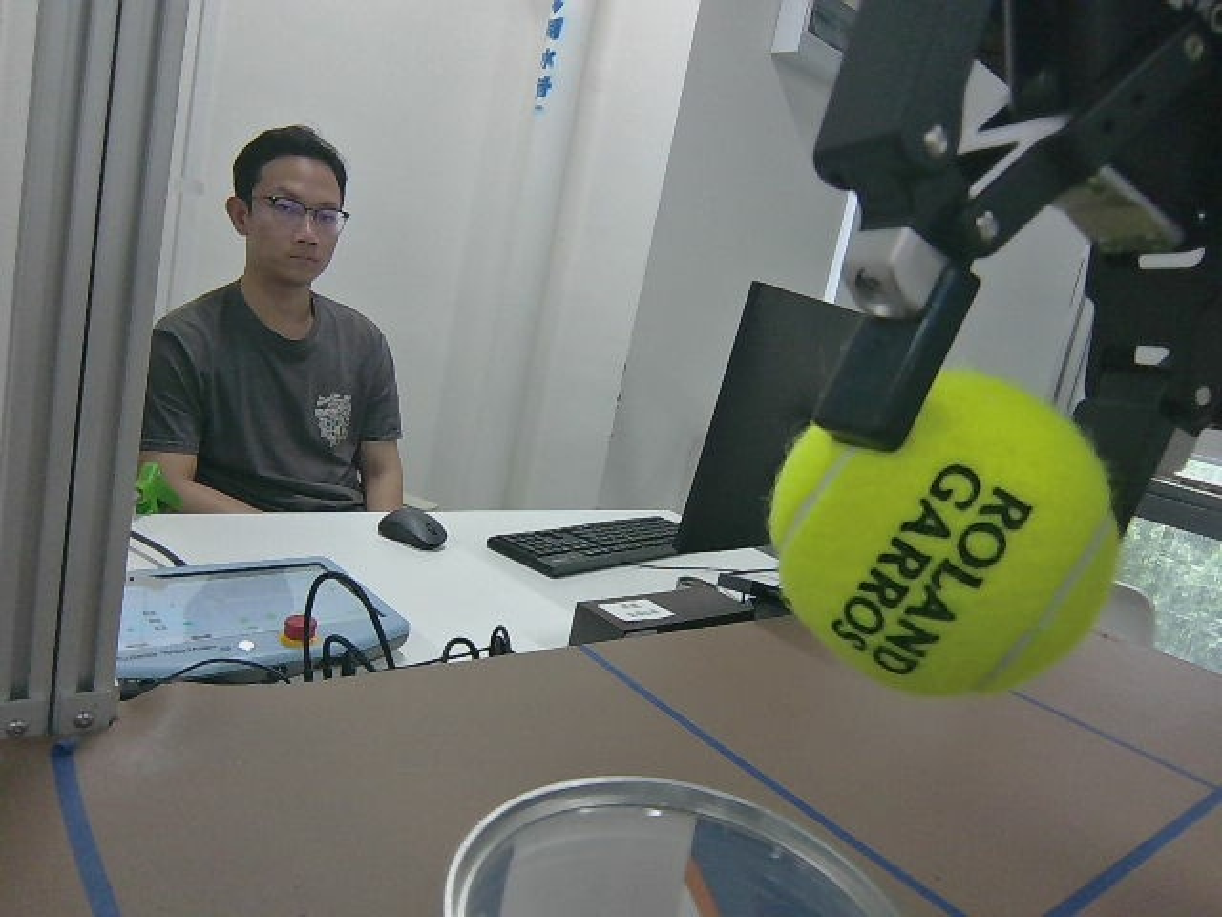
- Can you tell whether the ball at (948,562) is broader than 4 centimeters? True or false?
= true
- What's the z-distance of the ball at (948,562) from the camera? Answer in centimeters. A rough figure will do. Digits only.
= 17
